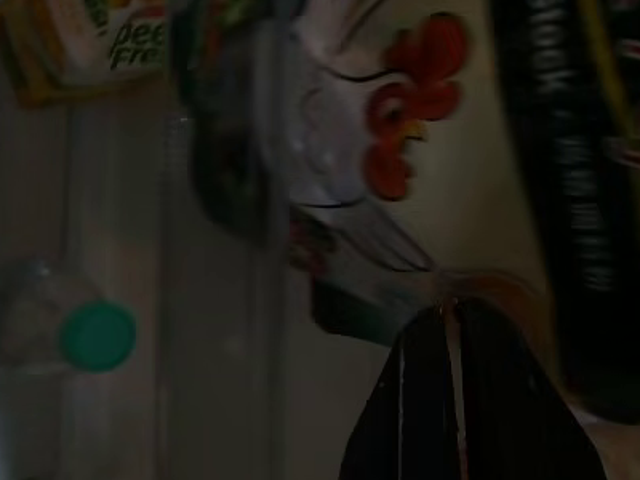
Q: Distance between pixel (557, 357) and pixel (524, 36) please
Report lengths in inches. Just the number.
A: 2.0
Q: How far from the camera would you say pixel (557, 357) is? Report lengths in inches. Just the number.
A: 3.9
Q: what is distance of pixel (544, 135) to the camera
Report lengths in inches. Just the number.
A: 3.6
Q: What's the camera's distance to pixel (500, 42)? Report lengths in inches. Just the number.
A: 3.7
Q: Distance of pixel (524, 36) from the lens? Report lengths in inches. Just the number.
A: 3.5
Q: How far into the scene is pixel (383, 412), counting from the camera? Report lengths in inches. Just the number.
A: 3.3
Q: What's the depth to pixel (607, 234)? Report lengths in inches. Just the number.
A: 3.5
